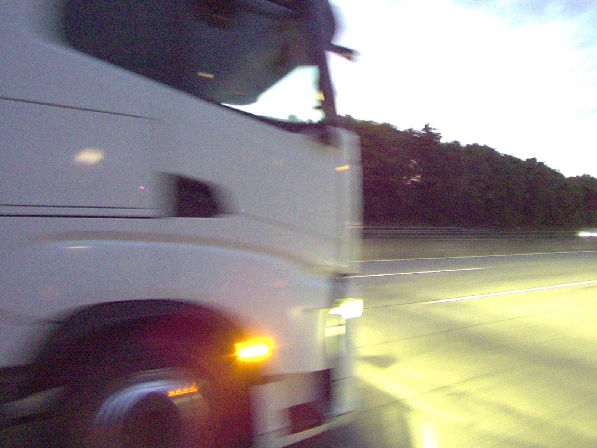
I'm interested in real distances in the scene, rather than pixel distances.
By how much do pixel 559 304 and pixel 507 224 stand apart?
64064 mm

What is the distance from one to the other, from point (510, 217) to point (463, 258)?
178ft

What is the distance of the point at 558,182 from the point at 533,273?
2865 inches

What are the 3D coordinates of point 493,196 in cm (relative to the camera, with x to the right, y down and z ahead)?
(3092, -422, 5631)

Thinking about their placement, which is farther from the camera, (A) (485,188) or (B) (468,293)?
(A) (485,188)

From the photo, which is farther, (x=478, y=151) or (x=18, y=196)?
(x=478, y=151)

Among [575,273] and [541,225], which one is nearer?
[575,273]

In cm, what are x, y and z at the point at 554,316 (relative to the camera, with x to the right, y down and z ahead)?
(442, 153, 606)

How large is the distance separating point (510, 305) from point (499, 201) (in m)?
58.4

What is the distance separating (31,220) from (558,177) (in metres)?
82.6

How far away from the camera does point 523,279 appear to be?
1052 centimetres

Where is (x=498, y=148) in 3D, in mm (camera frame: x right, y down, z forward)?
(35538, -12963, 63275)

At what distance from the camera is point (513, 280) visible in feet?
33.6

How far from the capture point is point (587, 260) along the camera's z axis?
16774 mm

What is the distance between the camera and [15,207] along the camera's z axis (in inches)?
63.9

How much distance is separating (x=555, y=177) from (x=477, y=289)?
72807mm

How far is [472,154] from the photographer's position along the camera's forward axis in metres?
57.1

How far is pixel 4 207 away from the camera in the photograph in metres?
1.61

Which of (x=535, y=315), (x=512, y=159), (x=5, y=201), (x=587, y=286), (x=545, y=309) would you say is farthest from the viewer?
(x=512, y=159)

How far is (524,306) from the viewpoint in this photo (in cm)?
691

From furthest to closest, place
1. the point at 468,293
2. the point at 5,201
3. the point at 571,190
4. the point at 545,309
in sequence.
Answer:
1. the point at 571,190
2. the point at 468,293
3. the point at 545,309
4. the point at 5,201

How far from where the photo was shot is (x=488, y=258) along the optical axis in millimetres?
17437

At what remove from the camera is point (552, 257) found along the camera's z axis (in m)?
18.6
